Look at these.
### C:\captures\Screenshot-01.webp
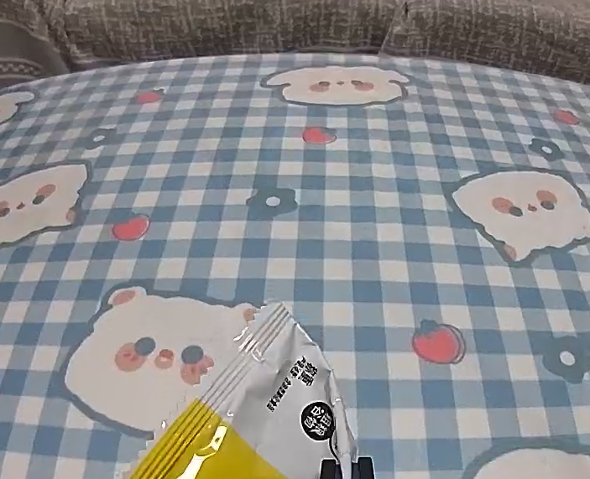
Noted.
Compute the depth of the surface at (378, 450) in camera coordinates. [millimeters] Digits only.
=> 199
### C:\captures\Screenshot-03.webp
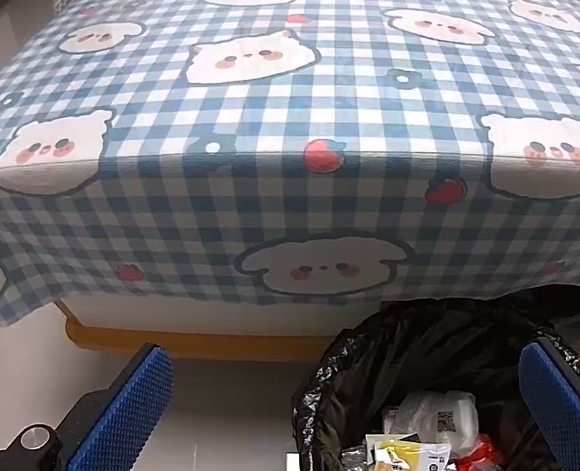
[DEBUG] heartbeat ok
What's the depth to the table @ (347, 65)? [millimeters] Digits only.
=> 305
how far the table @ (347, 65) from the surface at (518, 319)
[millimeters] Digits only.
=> 290
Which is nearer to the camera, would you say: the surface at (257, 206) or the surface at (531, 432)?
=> surface at (257, 206)
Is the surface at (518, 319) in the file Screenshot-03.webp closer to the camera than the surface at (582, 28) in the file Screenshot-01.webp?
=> Yes.
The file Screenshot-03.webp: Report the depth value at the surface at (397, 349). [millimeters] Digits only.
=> 423
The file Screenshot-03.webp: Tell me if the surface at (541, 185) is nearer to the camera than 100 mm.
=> No.
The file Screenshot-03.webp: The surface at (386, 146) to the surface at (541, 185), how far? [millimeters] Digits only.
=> 107
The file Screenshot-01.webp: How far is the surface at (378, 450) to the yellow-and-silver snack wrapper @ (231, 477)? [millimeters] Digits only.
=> 113
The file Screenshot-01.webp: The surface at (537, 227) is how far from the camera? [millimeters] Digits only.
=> 297
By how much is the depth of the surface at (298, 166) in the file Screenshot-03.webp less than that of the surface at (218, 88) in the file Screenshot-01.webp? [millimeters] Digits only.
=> 175
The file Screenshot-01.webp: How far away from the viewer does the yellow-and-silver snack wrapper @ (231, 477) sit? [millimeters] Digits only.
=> 104
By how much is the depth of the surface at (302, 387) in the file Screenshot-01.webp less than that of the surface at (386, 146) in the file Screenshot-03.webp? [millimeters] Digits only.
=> 118
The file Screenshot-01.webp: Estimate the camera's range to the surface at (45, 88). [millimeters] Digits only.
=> 458
